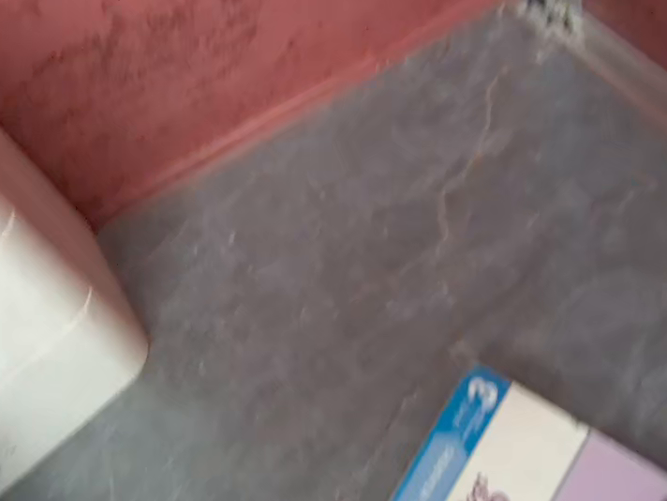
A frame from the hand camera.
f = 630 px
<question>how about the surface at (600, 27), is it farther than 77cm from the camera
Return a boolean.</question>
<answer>False</answer>
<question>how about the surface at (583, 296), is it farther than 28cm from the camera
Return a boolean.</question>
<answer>True</answer>
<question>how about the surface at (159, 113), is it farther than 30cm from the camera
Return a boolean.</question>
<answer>True</answer>
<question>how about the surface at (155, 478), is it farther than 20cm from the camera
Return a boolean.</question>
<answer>True</answer>
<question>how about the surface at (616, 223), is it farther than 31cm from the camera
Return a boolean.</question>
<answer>True</answer>
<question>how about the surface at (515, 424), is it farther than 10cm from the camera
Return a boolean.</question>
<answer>True</answer>
